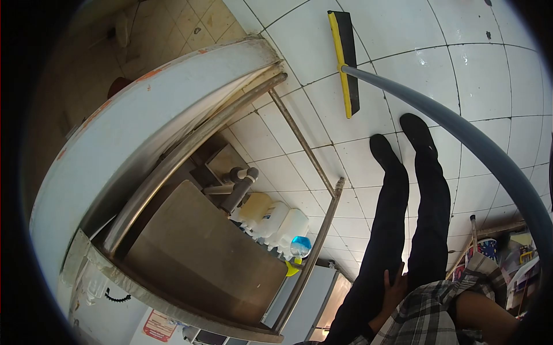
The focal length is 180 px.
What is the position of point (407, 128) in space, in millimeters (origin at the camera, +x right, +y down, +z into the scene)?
(426, -160, 552)

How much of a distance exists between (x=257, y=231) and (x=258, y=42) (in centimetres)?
127.4

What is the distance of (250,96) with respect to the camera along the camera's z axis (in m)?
0.478

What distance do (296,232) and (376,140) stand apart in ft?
3.048

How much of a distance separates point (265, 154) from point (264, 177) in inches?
10.23

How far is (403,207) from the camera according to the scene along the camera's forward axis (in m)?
0.539

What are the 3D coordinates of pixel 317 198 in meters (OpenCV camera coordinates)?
(0.158, 0.177, 1.158)

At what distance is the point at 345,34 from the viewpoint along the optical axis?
0.411 metres

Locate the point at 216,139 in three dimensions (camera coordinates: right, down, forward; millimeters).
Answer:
(-560, -227, 1182)

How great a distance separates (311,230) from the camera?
1.508 meters

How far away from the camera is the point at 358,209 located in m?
1.029

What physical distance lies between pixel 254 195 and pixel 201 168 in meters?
0.501

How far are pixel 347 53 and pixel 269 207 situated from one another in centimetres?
118.3

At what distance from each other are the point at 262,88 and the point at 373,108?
415 mm

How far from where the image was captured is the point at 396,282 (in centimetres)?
33.9

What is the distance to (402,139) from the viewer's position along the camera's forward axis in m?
0.614

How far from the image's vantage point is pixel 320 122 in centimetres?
74.4

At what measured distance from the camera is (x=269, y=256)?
0.538 m
